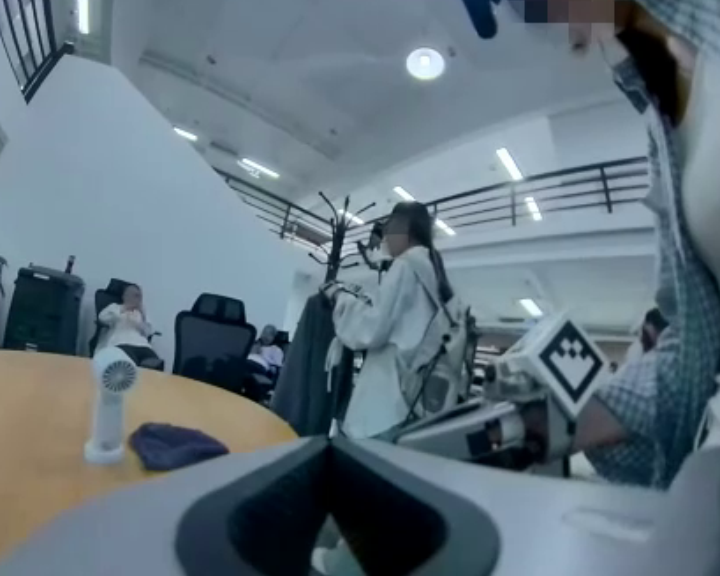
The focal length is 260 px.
[INFO] the surface at (495, 256) z-depth: 3.52 m
[INFO] camera range to the surface at (407, 161): 5.33 m
[INFO] farther item, the surface at (303, 132) vs the surface at (407, 108): the surface at (303, 132)
[INFO] which farther the surface at (215, 231) vs the surface at (85, 240): the surface at (215, 231)
[INFO] distance from camera to the surface at (148, 307): 2.14 m
[INFO] the surface at (215, 231) to the surface at (407, 161) dist: 4.19 m
